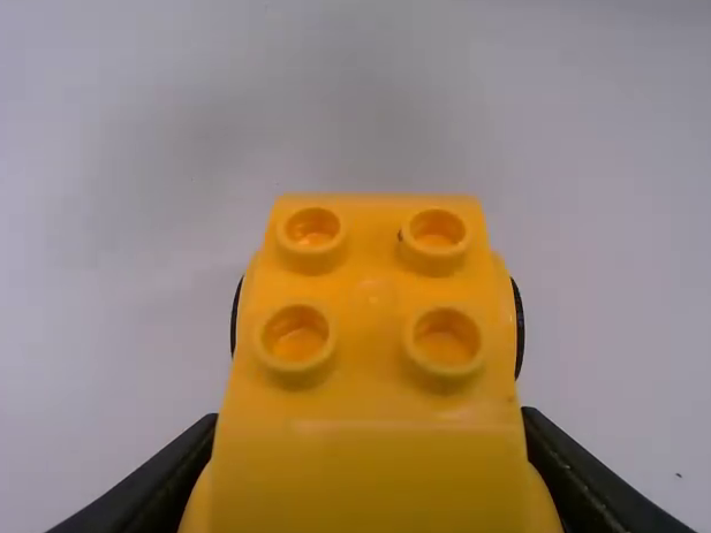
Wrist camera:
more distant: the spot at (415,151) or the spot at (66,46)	The spot at (66,46)
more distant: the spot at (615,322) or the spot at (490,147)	The spot at (490,147)
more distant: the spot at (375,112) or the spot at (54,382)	The spot at (375,112)
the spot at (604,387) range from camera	11.1 cm
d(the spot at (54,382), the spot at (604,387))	14.2 cm
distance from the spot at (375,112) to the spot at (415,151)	3.0 cm
